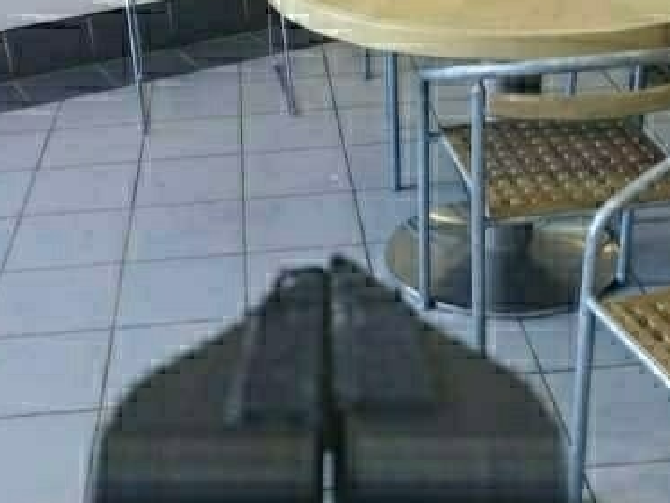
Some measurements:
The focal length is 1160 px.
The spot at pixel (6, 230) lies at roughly 2.71 m from the camera.
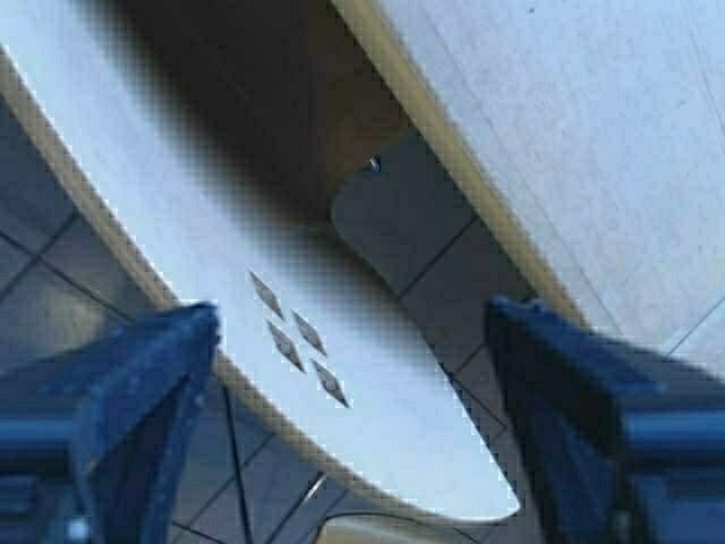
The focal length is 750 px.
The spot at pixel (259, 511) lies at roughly 1.52 m from the camera.
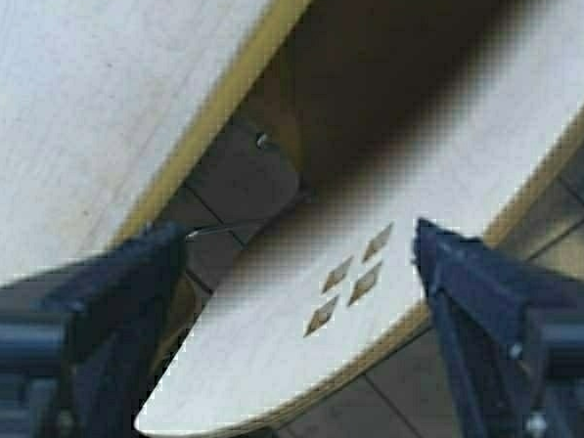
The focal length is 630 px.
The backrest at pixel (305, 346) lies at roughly 0.34 m from the camera.
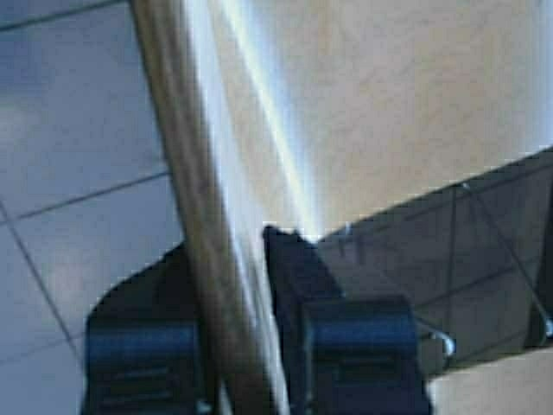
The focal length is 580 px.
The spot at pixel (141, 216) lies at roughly 0.98 m from the camera.
